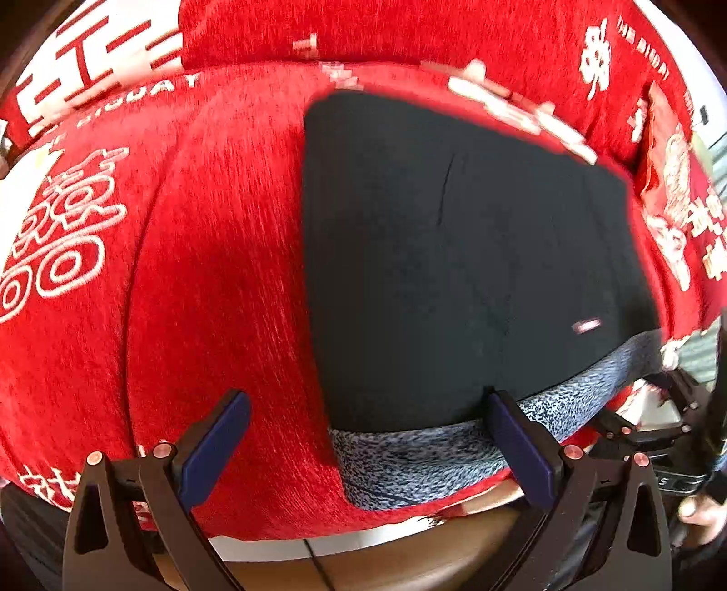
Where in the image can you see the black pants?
(455, 255)

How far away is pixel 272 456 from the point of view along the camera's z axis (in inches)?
5.13

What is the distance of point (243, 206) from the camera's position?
0.545 feet

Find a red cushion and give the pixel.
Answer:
(668, 182)

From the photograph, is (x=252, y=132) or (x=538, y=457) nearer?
(x=538, y=457)

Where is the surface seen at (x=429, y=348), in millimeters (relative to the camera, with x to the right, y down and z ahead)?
(24, 15, 105)

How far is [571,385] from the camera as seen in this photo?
0.383 ft

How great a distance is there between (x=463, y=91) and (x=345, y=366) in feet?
1.409

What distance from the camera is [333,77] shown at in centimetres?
25.9

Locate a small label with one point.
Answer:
(586, 326)

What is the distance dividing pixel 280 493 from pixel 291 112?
0.299m

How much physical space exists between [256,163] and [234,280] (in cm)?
9.7

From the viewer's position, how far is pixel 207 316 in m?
0.143

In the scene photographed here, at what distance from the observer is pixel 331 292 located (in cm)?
11.6

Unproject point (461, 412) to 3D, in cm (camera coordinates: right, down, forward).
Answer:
(3.9, 4.1, 10.4)

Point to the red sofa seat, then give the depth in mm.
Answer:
(205, 273), 149 mm

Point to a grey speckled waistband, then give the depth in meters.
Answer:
(432, 450), 0.099 meters

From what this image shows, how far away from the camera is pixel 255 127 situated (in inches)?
7.70

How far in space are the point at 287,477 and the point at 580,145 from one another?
2.283ft

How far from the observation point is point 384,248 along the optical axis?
111 millimetres

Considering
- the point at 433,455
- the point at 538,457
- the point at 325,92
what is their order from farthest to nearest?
1. the point at 325,92
2. the point at 433,455
3. the point at 538,457

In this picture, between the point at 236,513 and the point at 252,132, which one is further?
the point at 252,132
